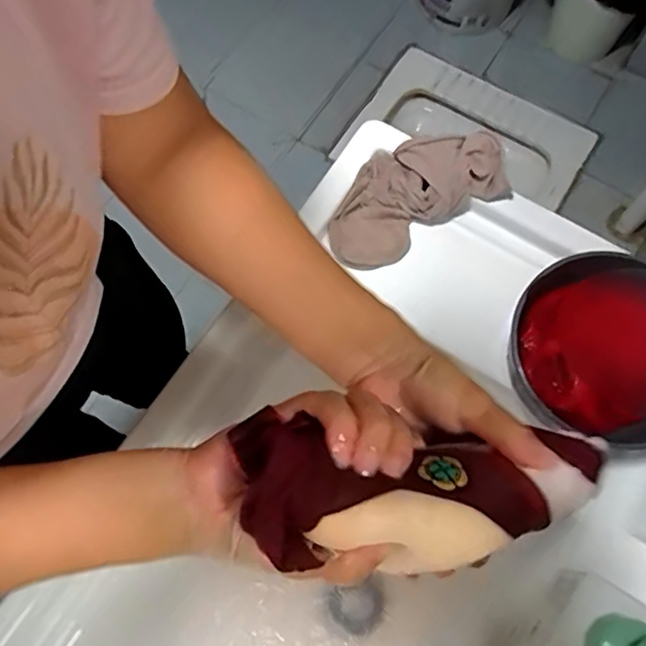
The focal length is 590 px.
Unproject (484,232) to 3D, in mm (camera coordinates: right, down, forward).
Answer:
(159, -89, 578)

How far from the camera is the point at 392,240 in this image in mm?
573

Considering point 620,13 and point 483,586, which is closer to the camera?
point 483,586

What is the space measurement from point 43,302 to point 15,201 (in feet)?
0.17

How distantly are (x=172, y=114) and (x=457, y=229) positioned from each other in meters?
0.33

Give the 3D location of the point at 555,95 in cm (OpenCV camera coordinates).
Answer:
(62.2, -60.8, 157.0)

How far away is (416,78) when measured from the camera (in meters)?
1.59

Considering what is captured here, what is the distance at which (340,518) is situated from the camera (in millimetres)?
239

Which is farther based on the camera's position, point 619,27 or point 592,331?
point 619,27

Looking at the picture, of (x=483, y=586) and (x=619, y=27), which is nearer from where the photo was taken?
(x=483, y=586)

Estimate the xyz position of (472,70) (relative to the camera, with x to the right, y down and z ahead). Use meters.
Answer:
(0.413, -0.696, 1.624)

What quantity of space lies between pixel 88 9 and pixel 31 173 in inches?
2.94

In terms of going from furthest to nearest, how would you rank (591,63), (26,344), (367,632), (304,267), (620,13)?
1. (591,63)
2. (620,13)
3. (367,632)
4. (304,267)
5. (26,344)

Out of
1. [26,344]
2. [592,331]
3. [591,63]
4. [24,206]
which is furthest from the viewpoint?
[591,63]

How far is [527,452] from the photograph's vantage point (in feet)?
0.89

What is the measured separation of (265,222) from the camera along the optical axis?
357 millimetres

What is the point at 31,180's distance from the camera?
0.785 feet

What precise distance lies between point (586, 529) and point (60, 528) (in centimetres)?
42.4

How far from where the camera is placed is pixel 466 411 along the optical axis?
0.977 feet

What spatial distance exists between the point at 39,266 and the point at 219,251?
0.12 m

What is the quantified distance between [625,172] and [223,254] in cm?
141.5

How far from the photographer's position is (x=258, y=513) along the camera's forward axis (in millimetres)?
238

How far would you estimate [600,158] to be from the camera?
1.49 meters
